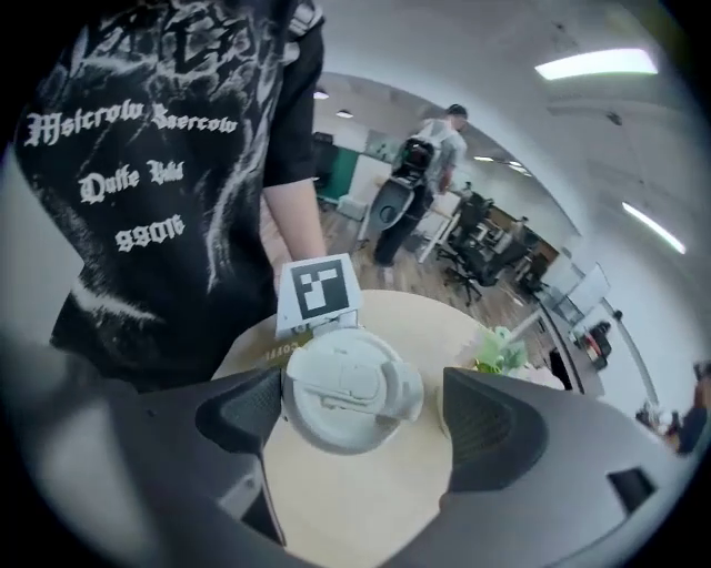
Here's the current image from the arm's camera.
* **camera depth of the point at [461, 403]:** 58 mm.
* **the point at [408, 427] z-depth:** 237 mm.
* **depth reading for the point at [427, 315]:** 451 mm.
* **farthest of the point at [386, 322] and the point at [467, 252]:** The point at [467, 252].
